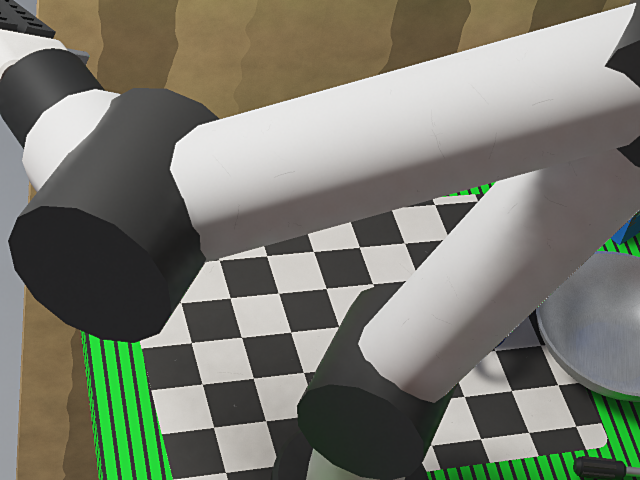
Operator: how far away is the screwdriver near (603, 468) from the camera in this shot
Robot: 1.31 m
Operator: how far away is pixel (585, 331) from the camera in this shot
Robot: 1.43 m
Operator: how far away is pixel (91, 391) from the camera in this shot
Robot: 1.31 m
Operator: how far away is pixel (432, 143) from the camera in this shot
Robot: 0.83 m
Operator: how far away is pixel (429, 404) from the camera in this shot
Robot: 1.10 m
